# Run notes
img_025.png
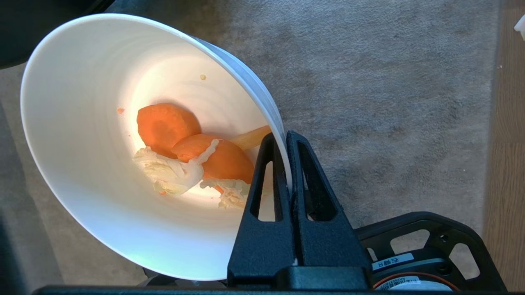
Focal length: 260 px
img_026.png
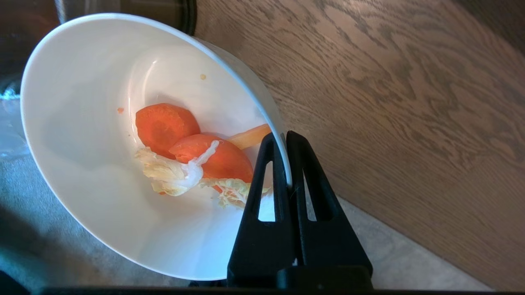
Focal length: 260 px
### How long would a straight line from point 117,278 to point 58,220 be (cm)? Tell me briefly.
Around 26.5 cm, point to point.

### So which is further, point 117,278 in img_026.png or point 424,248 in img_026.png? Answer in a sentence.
The more distant is point 117,278 in img_026.png.

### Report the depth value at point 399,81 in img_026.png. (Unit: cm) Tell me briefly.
50.1 cm or so.

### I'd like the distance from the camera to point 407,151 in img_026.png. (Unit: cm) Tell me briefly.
Close to 56.0 cm.

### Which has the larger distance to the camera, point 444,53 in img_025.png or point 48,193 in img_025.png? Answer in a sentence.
Point 48,193 in img_025.png is further.

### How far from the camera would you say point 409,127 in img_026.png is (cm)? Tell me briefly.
53.6 cm from the camera.

